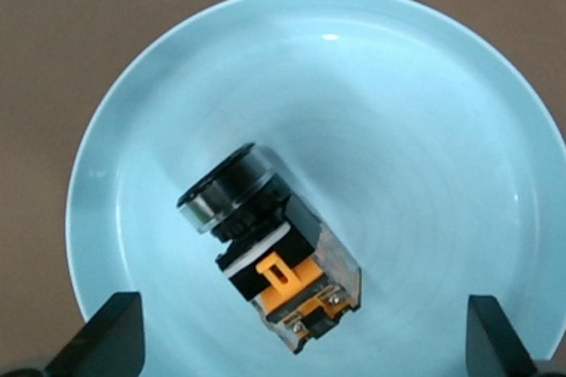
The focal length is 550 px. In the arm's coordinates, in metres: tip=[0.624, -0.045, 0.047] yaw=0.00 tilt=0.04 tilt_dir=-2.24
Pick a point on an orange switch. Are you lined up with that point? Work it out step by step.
Orange switch: pixel (274, 260)
Where the gripper would land: (310, 293)
Error right in the image ≈ -0.012 m
Error up in the image ≈ 0.012 m
Image right, in the arm's axes = (cos(yaw), sin(yaw)) = (cos(0.00), sin(0.00)) = (1.000, 0.000)
Image up, in the arm's axes = (-sin(yaw), cos(yaw)) = (0.000, 1.000)
Move = error right × image right + error up × image up = -0.012 × (1.000, 0.000) + 0.012 × (0.000, 1.000) = (-0.012, 0.012) m
Goal = tip + move = (0.624, -0.045) + (-0.012, 0.012) = (0.612, -0.033) m
Distance to move = √((-0.012)² + 0.012²) = 0.017 m
Lined up (within 0.02 m)? 0.017 < 0.02, so yes
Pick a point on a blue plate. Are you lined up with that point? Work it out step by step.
Blue plate: pixel (526, 126)
Where the gripper would land: (310, 293)
Error right in the image ≈ 0.077 m
Error up in the image ≈ 0.053 m
Image right, in the arm's axes = (cos(yaw), sin(yaw)) = (cos(0.00), sin(0.00)) = (1.000, 0.000)
Image up, in the arm's axes = (-sin(yaw), cos(yaw)) = (0.000, 1.000)
Move = error right × image right + error up × image up = 0.077 × (1.000, 0.000) + 0.053 × (0.000, 1.000) = (0.077, 0.053) m
Goal = tip + move = (0.624, -0.045) + (0.077, 0.053) = (0.701, 0.008) m
Distance to move = √(0.077² + 0.053²) = 0.093 m
Lined up (within 0.02 m)? 0.093 ≥ 0.02, so no
